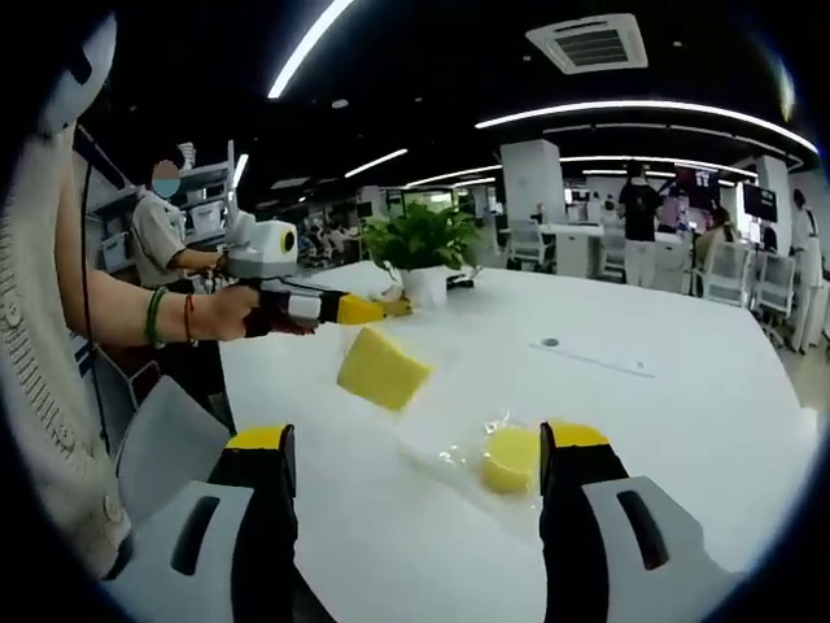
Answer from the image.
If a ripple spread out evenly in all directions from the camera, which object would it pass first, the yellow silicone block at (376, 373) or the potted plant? The yellow silicone block
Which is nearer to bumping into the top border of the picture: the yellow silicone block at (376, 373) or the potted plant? The potted plant
